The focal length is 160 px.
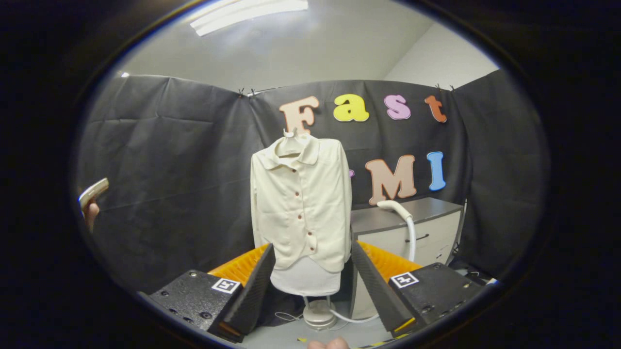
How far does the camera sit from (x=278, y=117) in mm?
958

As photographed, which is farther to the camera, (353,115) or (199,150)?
(353,115)

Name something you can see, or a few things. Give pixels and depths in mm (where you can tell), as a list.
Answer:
- cream button-up shirt [301,208]: 592 mm
- grey cabinet [387,243]: 513 mm
- phone [92,194]
- white mannequin torso [305,280]: 542 mm

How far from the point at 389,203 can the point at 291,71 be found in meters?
1.716

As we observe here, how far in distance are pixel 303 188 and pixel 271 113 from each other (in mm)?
712

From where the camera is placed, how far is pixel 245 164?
0.846 metres

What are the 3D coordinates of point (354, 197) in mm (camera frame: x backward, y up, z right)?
(-945, -116, 242)

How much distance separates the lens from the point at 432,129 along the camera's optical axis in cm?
85.4

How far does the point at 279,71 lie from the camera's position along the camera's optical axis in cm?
129.9

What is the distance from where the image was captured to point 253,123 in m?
0.958

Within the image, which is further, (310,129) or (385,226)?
(310,129)

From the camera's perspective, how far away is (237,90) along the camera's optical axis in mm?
914

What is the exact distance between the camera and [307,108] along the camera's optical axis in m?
0.928

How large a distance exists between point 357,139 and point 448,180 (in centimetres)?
76.3

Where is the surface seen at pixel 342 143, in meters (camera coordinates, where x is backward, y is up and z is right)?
(-0.929, 0.262, 0.170)

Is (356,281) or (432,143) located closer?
(356,281)

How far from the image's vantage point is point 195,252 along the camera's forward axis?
1.595 feet

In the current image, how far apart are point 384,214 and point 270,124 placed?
0.913 metres
